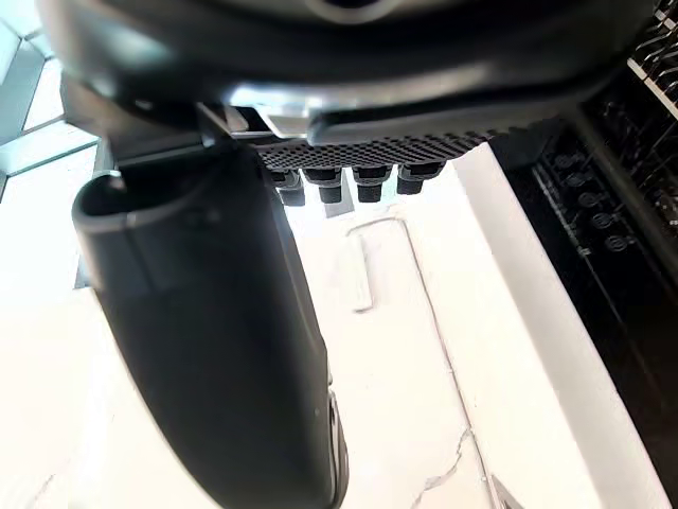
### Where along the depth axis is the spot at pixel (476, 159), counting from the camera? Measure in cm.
~32.0 centimetres

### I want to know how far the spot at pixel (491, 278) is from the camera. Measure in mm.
~296 millimetres

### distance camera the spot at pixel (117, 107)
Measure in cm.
~4.6 centimetres

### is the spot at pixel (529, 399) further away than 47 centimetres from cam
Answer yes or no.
no

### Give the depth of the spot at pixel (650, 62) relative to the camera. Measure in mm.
~379 millimetres

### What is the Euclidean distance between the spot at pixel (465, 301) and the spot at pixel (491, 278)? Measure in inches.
~6.0 inches

